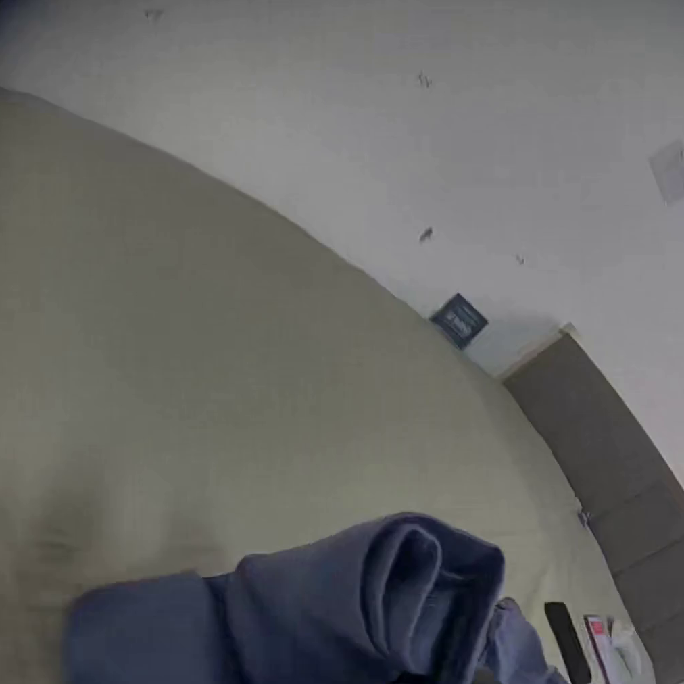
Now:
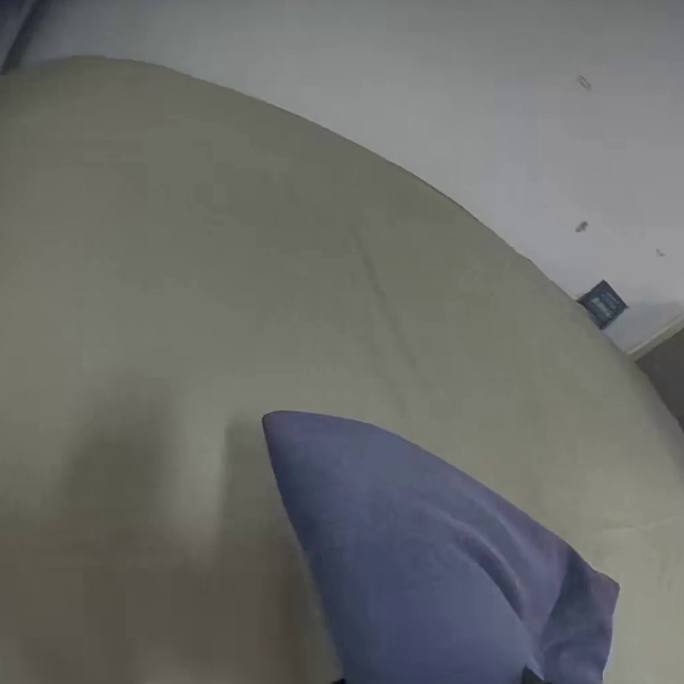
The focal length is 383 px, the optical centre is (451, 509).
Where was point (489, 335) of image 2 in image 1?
[190, 328]
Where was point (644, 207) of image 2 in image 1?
[499, 210]
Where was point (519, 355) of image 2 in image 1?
[238, 350]
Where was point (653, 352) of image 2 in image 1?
[521, 370]
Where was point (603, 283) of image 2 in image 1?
[458, 297]
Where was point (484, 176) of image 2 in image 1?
[314, 184]
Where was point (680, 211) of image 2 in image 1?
[541, 213]
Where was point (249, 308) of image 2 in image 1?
out of view
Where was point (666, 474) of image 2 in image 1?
[506, 496]
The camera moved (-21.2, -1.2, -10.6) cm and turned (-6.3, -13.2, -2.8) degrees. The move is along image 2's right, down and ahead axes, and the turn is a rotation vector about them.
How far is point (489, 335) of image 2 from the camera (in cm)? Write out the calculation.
Same point in image 1: (190, 328)
Lens distortion: too large to triangulate
Estimated depth ≈ 41.2 cm
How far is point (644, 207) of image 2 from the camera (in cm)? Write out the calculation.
Same point in image 1: (499, 210)
Lens distortion: too large to triangulate
Estimated depth ≈ 79.0 cm
